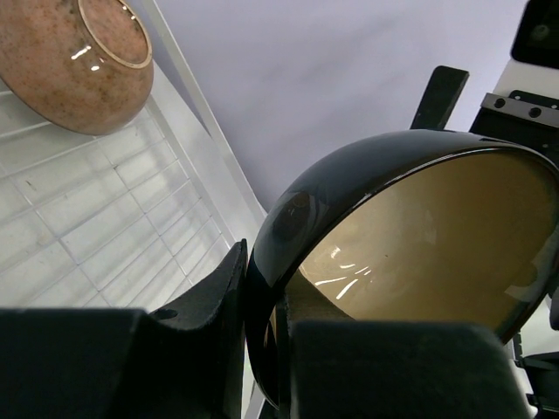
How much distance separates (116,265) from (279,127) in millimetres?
334

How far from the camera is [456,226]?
141mm

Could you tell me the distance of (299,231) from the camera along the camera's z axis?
0.098 metres

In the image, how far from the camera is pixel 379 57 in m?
0.463

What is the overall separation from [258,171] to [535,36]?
46.7 centimetres

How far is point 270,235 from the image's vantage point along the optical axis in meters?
0.111

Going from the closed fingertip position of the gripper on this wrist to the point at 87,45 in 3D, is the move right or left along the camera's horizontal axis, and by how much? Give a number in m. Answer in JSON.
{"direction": "left", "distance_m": 0.131}

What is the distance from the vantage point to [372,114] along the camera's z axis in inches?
20.55

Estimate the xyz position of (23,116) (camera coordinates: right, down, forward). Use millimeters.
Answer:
(-222, -83, 294)

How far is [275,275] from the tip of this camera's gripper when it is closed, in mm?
51

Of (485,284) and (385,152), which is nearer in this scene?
(385,152)

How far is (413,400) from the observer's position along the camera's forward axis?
29mm

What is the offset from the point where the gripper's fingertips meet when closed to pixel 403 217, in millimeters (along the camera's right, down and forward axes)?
(61, -15, 0)

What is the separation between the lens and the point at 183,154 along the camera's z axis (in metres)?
0.462

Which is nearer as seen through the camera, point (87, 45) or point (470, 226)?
point (470, 226)

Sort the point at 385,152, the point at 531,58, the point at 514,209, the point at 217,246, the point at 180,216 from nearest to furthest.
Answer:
the point at 385,152, the point at 514,209, the point at 531,58, the point at 180,216, the point at 217,246

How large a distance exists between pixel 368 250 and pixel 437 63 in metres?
0.409

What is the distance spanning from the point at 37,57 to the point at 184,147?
0.816 ft

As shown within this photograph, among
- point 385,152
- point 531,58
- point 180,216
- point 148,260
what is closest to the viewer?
point 385,152

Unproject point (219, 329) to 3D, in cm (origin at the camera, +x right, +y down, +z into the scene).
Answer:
(-1.2, 2.4, 6.9)

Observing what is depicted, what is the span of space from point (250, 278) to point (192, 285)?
33.4cm

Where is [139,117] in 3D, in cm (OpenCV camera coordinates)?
(-17.1, -11.6, 41.8)

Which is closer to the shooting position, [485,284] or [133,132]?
[485,284]

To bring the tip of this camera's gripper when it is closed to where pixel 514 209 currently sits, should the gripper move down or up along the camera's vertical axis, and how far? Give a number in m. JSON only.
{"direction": "up", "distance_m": 0.019}

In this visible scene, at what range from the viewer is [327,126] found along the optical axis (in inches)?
21.49

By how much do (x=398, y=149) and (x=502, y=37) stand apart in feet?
1.504

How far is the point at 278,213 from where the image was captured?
11.4 centimetres
